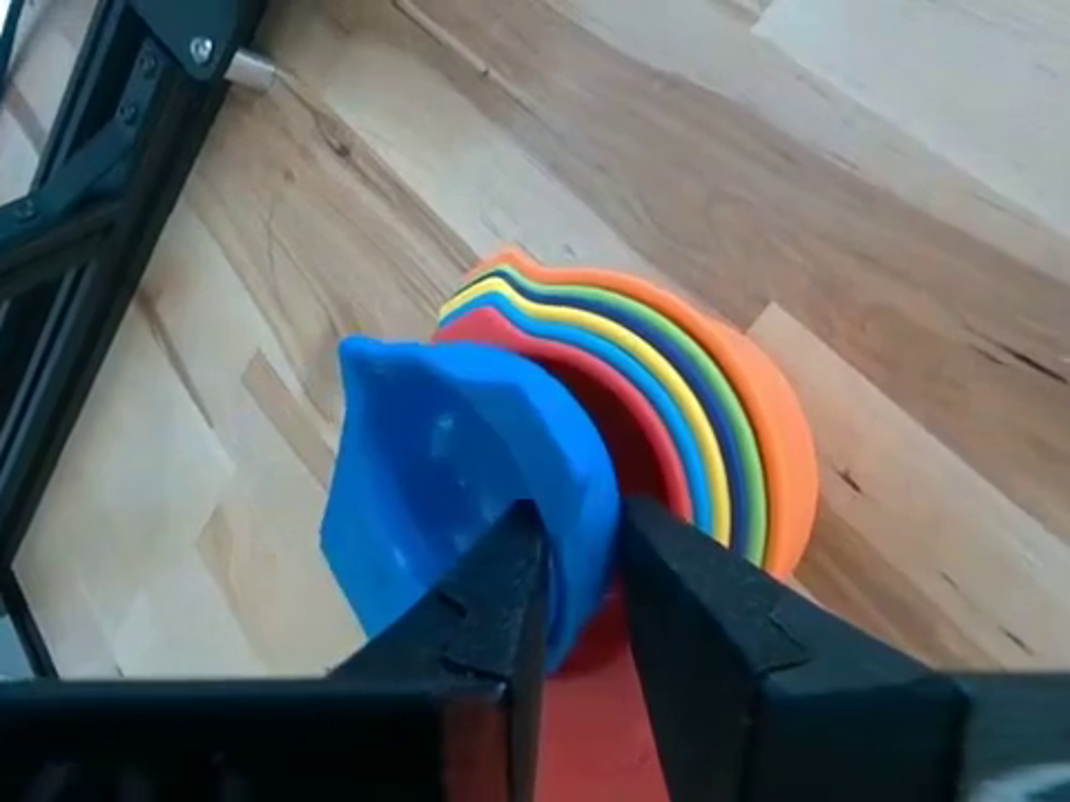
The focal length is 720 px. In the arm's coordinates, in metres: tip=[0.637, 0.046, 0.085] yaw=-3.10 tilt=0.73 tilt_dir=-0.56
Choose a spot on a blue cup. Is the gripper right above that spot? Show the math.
Blue cup: at (453, 482)
Where the gripper would land: (591, 525)
Gap right in the picture ≈ -0.028 m
Gap up in the picture ≈ 0.004 m
Picture right, in the arm's axes = (cos(yaw), sin(yaw)) = (cos(-3.10), sin(-3.10)) = (-0.999, -0.042)
Picture up, in the arm's axes = (-sin(yaw), cos(yaw)) = (0.042, -0.999)
Move = gap right · picture right + gap up · picture up = -0.028 · (-0.999, -0.042) + 0.004 · (0.042, -0.999) = (0.028, -0.003) m
Goal = tip + move = (0.637, 0.046) + (0.028, -0.003) = (0.665, 0.043) m
Distance to move = √(0.028² + (-0.003)²) = 0.028 m
Lined up (within 0.02 m)? 0.028 ≥ 0.02, so no
